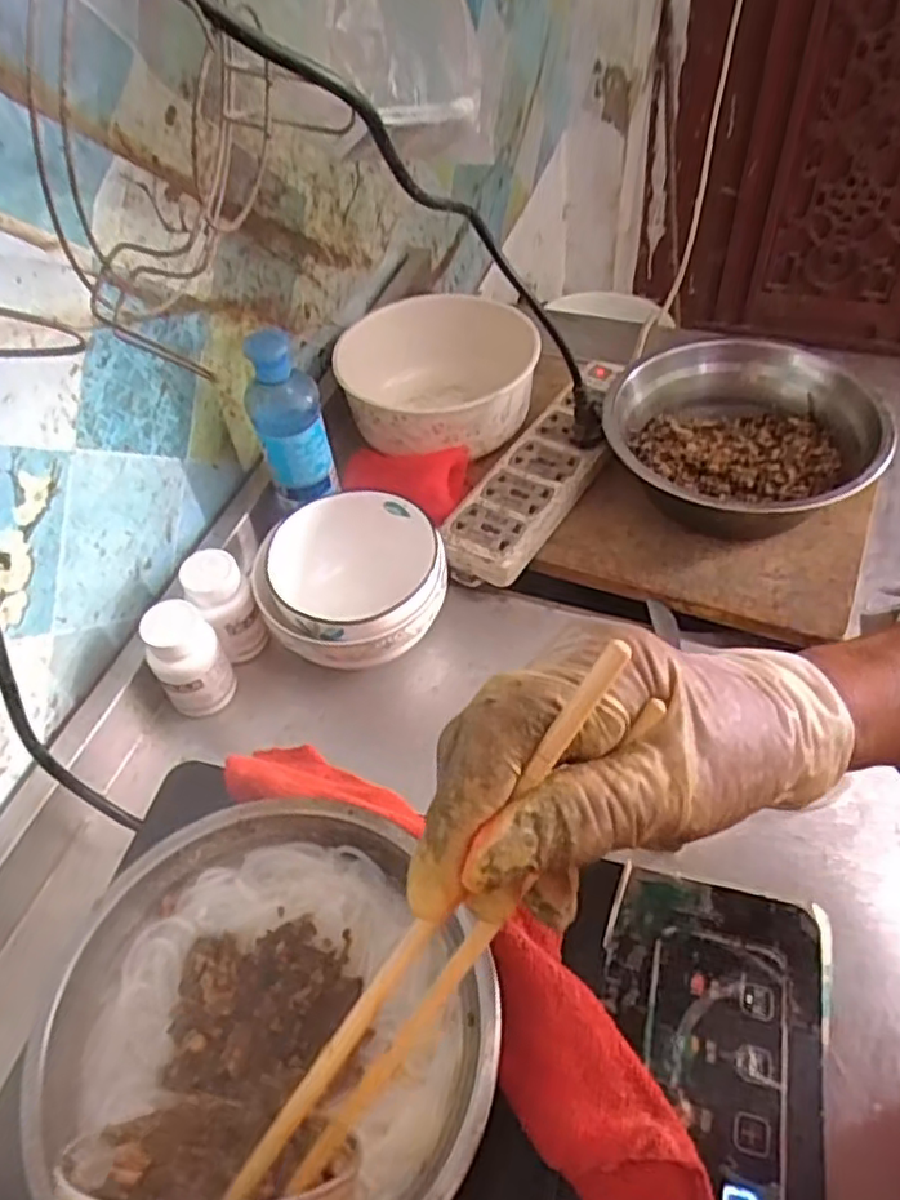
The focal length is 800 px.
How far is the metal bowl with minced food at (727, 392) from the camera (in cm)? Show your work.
Endpoints: (603, 401), (892, 462)
True size ≈ 21.9 cm
Size in the image = √((892 - 603)² + (462 - 401)²) = 295 px
Depth = focal length · true size / size in the image = 800 · 21.9 / 295 = 59.4 cm
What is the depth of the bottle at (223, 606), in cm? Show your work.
Endpoints: (189, 555), (261, 652)
True size ≈ 8.1 cm
Size in the image = √((261 - 189)² + (652 - 555)²) = 121 px
Depth = focal length · true size / size in the image = 800 · 8.1 / 121 = 53.6 cm
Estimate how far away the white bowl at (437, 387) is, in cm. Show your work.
Endpoints: (332, 355), (540, 355)
True size ≈ 17.6 cm
Size in the image = 540 - 332 = 208 px
Depth = focal length · true size / size in the image = 800 · 17.6 / 208 = 67.7 cm
